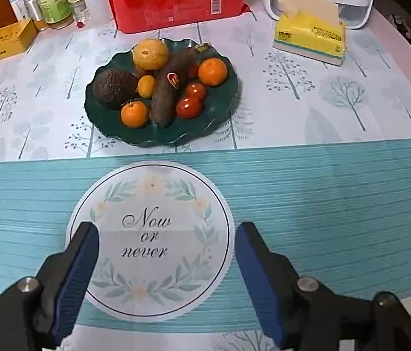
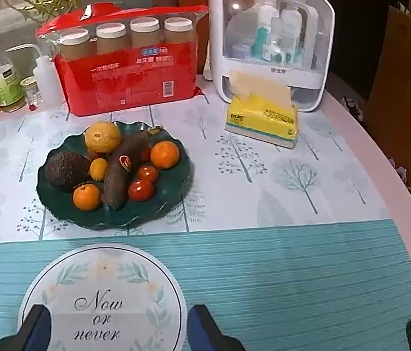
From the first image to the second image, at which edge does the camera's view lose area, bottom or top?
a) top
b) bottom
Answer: b
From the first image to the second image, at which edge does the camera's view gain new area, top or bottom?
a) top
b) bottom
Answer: a
